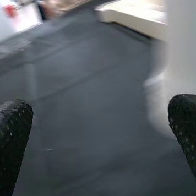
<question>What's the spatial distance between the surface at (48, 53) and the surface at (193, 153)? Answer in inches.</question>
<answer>23 inches.</answer>
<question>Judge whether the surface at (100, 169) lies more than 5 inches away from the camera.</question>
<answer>Yes.</answer>
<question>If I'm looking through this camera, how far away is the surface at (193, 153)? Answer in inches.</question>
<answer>3 inches.</answer>
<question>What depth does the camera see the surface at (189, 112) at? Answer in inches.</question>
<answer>3 inches.</answer>
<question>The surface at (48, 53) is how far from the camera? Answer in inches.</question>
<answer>24 inches.</answer>
